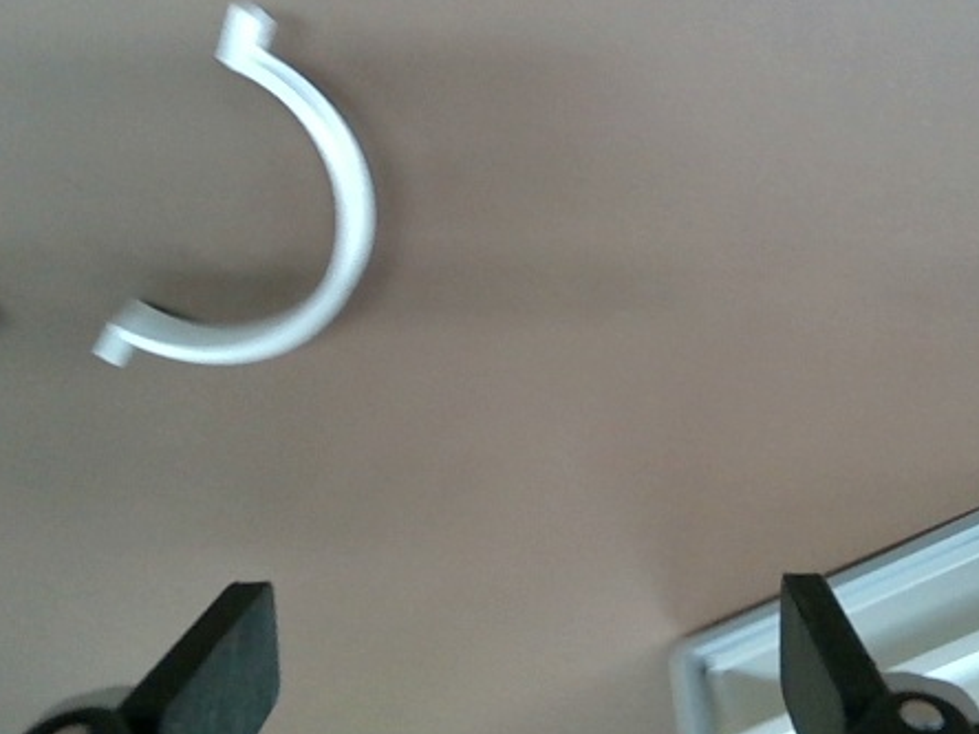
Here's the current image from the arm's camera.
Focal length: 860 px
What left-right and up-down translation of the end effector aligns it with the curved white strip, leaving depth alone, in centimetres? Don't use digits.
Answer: twenty-one centimetres left, one centimetre up
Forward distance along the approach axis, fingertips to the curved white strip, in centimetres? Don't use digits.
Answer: twenty-seven centimetres
